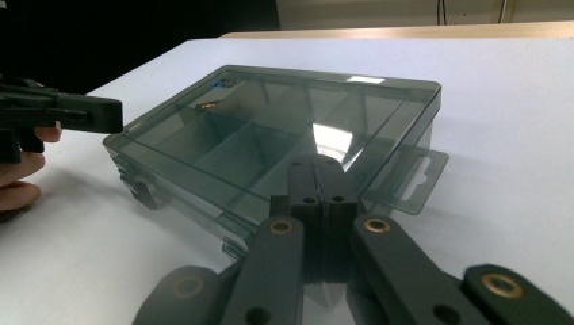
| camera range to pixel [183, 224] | 19 centimeters |
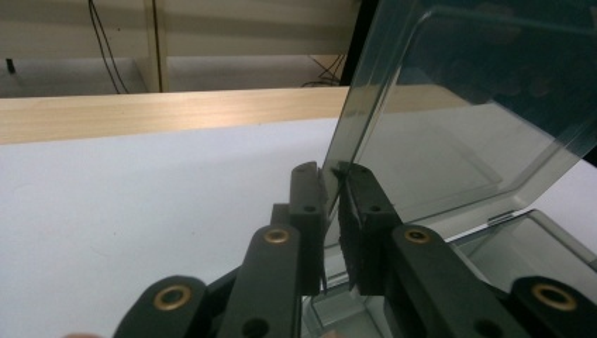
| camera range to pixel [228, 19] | 135 centimeters |
